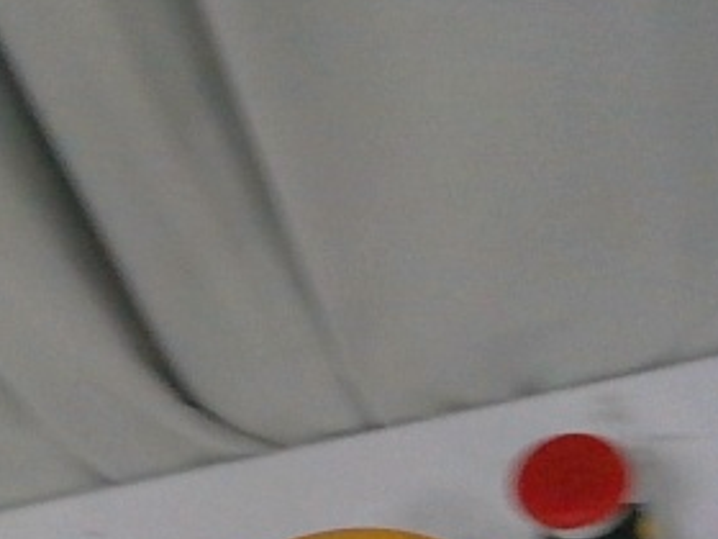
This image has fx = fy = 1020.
[request] Relative to the red-capped button at column 570, row 476, is steering to the left a move toward or away from it?
[1] away from
[2] toward
[reply] [1] away from
[request] Where would you grab the red-capped button at column 570, row 476, its left or right side, to pull it out toward the nearest side edge of the image?
[1] left
[2] right
[reply] [2] right
